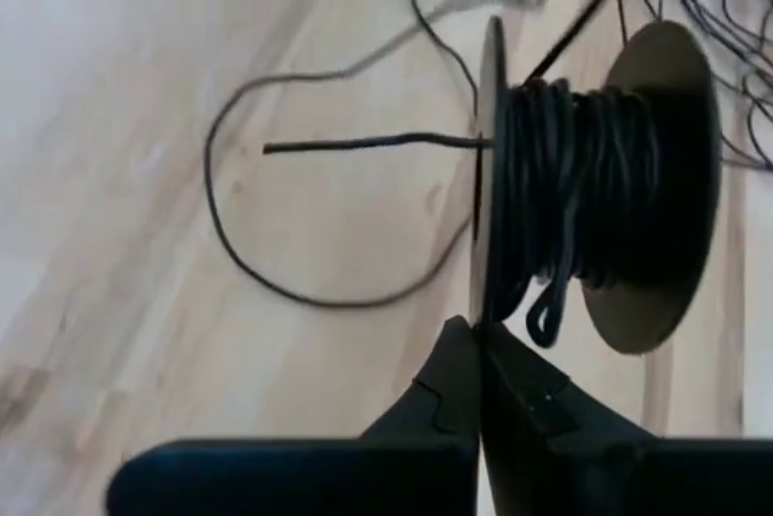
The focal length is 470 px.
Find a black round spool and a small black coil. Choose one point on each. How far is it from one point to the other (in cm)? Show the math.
Black round spool: at (637, 310), depth ≈ 10.0 cm
Small black coil: at (575, 197), depth ≈ 9.7 cm
Difference across the image ≈ 2.8 cm
Depth difference = 10.0 - 9.7 = 0.3 cm
Straight-line distance = sqrt(difference across the image^2 + depth difference^2) = sqrt(2.8^2 + 0.3^2) = 2.8 cm
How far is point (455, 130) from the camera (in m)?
0.233
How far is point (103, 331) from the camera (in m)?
0.165
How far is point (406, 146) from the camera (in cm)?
22.2
